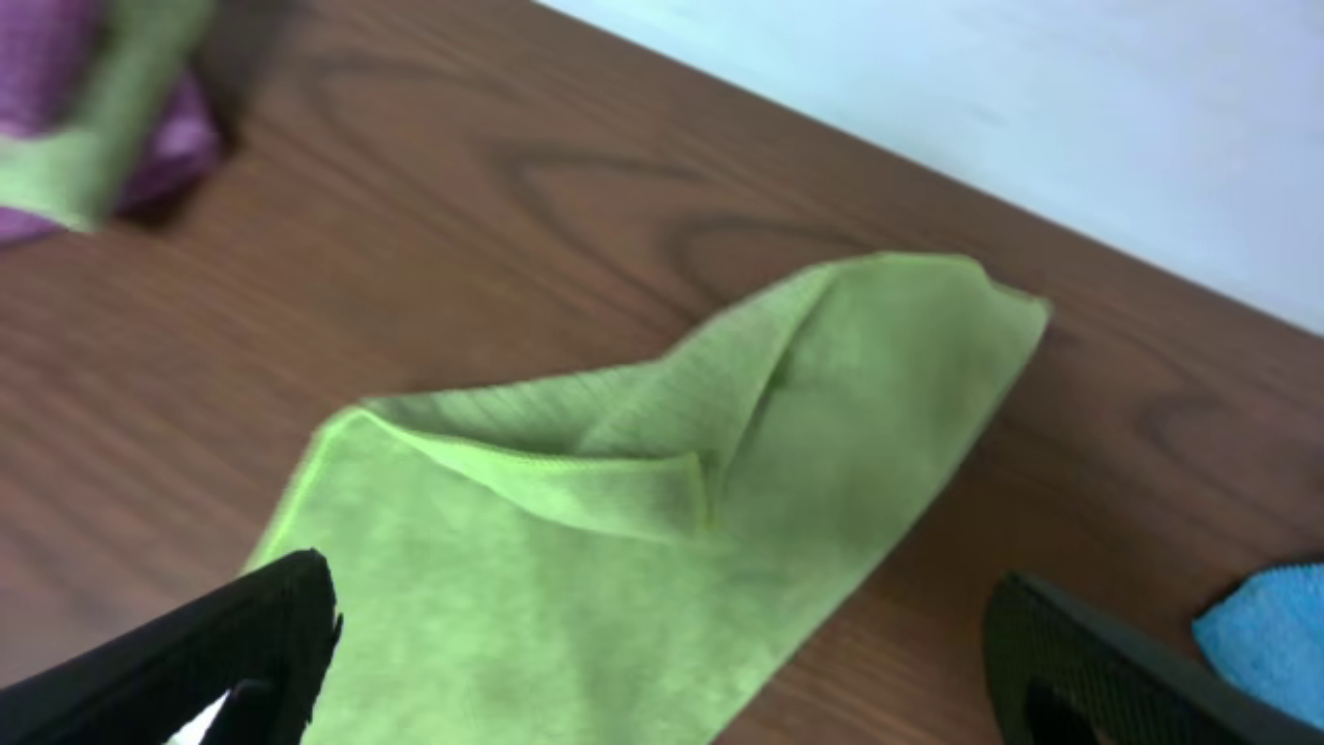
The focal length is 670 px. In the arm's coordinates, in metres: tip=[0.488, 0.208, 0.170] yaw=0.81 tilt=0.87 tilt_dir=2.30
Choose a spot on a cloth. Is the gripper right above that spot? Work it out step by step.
Cloth: at (594, 534)
Spot straight below the gripper: (610, 655)
Gap right in the picture ≈ -0.008 m
Gap up in the picture ≈ 0.045 m
Picture right, in the arm's axes = (cos(yaw), sin(yaw)) = (cos(0.81), sin(0.81)) = (0.689, 0.724)
Picture up, in the arm's axes = (-sin(yaw), cos(yaw)) = (-0.724, 0.689)
Move = gap right × picture right + gap up × picture up = -0.008 × (0.689, 0.724) + 0.045 × (-0.724, 0.689) = (-0.038, 0.025) m
Goal = tip + move = (0.488, 0.208) + (-0.038, 0.025) = (0.450, 0.233) m
Distance to move = √((-0.038)² + 0.025²) = 0.045 m
Lined up (within 0.02 m)? 0.045 ≥ 0.02, so no
